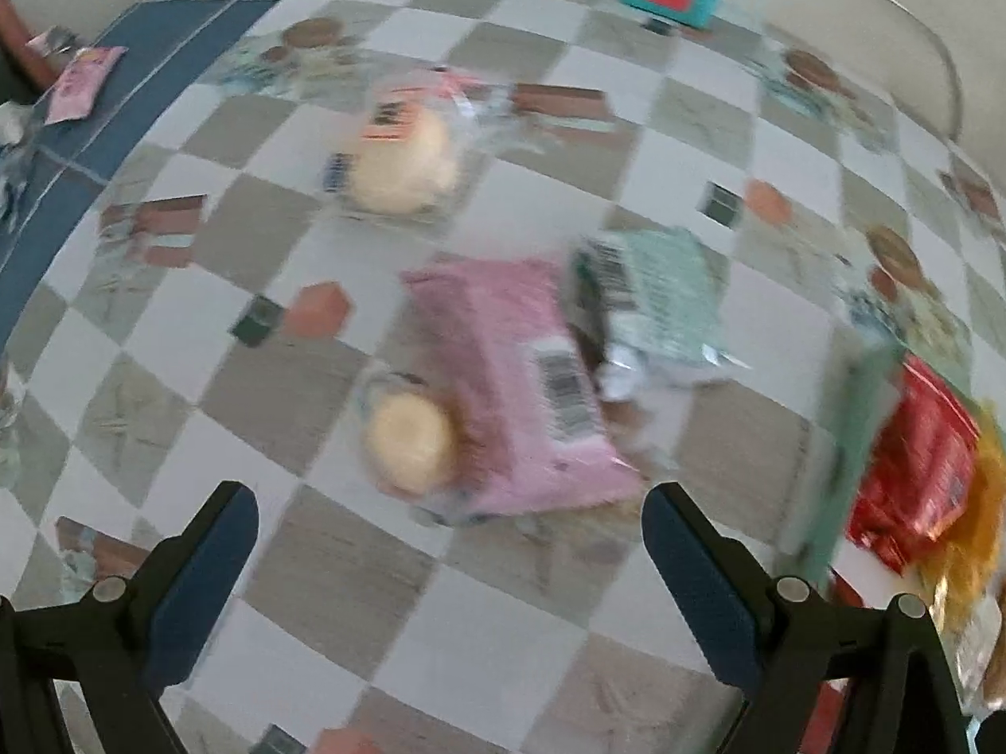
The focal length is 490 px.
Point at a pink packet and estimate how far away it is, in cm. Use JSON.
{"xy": [539, 452], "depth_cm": 15.9}
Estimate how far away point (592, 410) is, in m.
0.17
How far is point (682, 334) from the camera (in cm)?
17.6
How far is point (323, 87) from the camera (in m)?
0.28
